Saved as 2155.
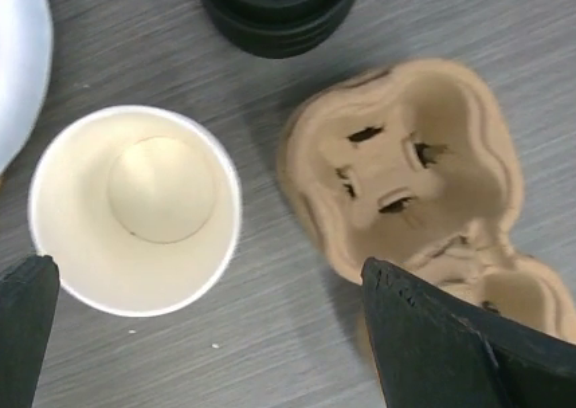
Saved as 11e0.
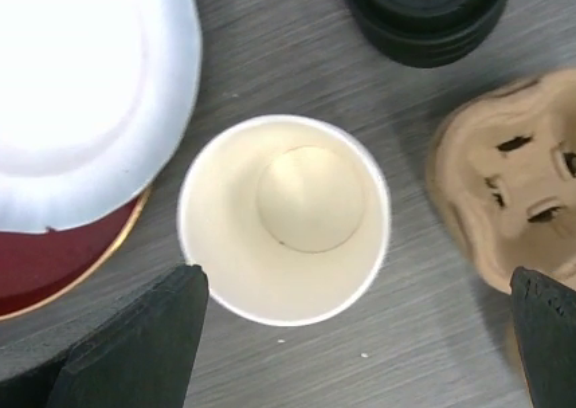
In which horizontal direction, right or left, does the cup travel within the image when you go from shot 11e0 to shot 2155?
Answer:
left
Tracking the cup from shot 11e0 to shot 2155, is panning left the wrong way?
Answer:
no
